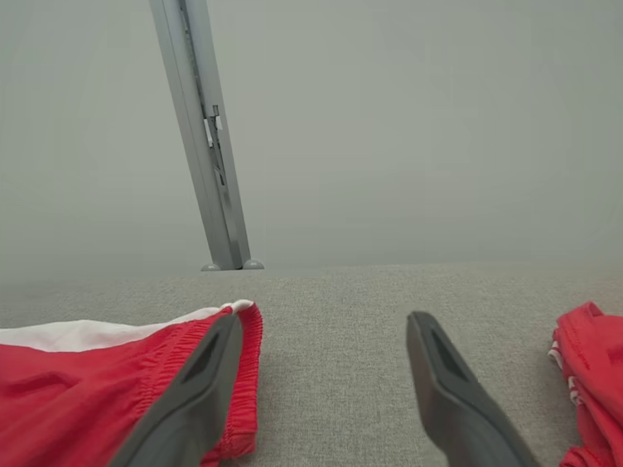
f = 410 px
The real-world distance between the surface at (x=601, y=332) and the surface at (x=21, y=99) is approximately 83cm.
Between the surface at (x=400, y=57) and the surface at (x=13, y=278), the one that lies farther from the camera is the surface at (x=13, y=278).
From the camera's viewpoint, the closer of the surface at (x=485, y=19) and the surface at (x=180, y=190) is the surface at (x=485, y=19).
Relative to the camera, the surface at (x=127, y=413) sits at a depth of 20cm.
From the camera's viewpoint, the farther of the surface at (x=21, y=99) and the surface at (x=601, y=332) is the surface at (x=21, y=99).
